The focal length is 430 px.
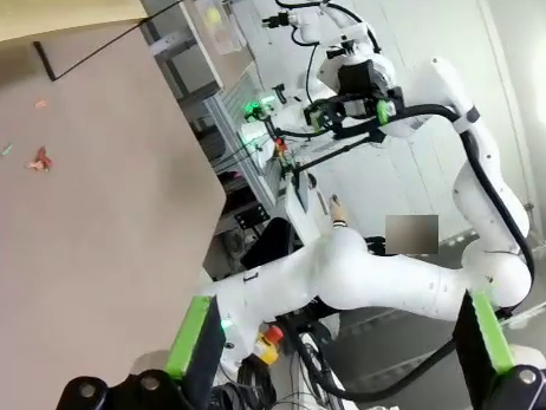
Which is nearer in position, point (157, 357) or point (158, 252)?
point (157, 357)

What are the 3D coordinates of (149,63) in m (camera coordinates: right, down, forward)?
(-0.264, -0.293, 0.841)

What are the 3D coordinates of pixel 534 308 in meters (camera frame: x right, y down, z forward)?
(2.097, 0.881, 2.952)

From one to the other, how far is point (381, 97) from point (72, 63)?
1.687 feet

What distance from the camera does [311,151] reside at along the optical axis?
2668mm

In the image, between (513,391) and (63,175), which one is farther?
(63,175)

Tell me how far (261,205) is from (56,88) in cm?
153.6

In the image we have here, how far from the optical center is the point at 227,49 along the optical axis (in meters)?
1.988

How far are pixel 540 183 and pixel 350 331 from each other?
2.193 meters

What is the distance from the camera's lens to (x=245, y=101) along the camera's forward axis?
2285 millimetres

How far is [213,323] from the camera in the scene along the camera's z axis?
0.132 m

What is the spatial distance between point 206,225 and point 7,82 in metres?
0.481

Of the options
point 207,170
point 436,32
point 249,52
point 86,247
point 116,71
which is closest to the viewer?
point 86,247

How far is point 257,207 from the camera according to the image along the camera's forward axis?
2043 millimetres

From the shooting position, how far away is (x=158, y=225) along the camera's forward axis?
0.656m

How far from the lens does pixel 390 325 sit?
3625 mm

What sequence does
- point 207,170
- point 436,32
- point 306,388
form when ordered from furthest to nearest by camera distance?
1. point 436,32
2. point 306,388
3. point 207,170

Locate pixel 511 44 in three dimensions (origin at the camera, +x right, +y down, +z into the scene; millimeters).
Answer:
(1794, -1216, 2734)

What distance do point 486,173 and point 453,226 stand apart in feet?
11.013

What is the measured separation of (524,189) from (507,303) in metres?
3.363

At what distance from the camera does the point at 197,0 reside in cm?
176.3

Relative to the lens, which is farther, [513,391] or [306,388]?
[306,388]

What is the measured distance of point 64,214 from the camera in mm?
456
